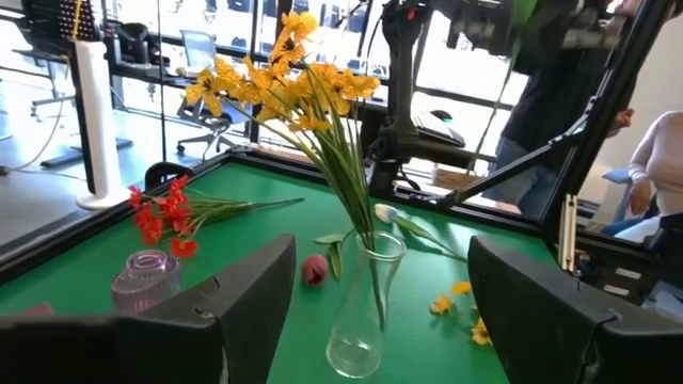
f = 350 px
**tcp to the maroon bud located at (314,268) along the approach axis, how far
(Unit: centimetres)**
29.7 centimeters more.

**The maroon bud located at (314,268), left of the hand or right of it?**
Left, no doubt.

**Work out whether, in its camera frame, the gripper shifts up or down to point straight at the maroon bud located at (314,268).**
Nudge it down.

